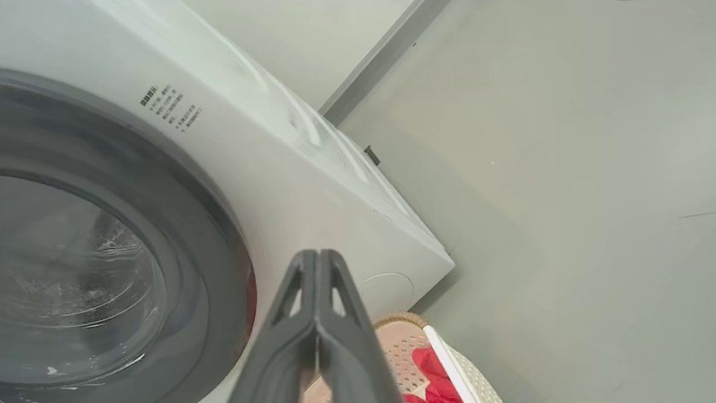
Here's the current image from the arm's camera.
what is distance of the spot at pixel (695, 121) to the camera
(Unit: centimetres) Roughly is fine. 50 centimetres
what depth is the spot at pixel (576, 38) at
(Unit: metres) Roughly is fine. 0.70 metres
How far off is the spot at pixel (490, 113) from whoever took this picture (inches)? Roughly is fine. 30 inches
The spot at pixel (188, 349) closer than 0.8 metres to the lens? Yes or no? yes
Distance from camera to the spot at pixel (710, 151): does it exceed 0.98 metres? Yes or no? no
